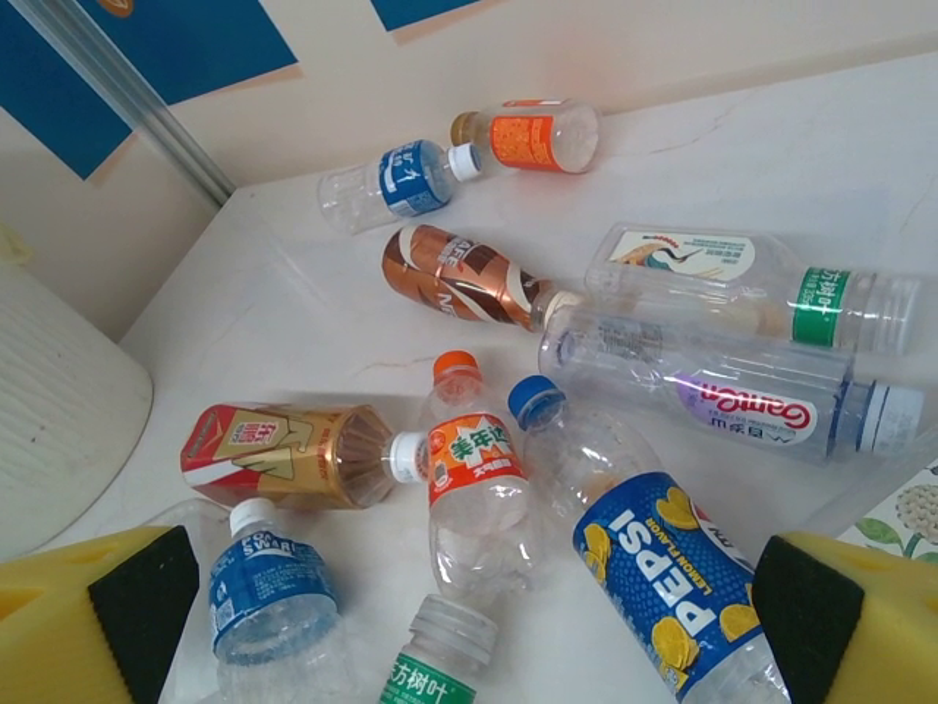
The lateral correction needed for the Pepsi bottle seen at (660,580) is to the right.
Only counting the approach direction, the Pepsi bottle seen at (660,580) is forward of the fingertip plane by 9 centimetres.
